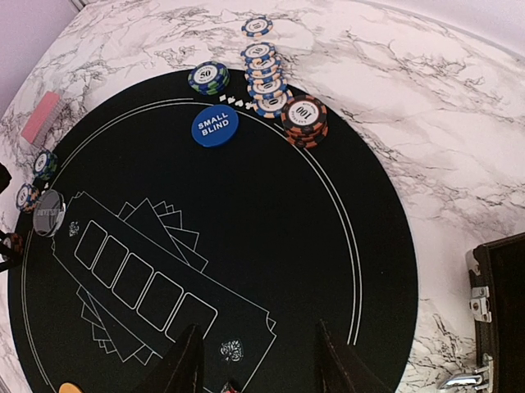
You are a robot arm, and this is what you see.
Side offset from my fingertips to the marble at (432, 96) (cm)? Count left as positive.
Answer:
-18
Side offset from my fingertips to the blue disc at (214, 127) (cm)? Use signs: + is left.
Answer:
4
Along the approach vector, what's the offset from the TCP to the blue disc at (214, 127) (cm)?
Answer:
21
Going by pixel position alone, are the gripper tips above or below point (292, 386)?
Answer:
above
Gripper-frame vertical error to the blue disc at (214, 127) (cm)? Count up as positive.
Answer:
3
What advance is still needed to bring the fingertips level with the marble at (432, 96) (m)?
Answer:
0.19
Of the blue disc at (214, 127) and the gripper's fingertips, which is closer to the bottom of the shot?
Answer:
the gripper's fingertips
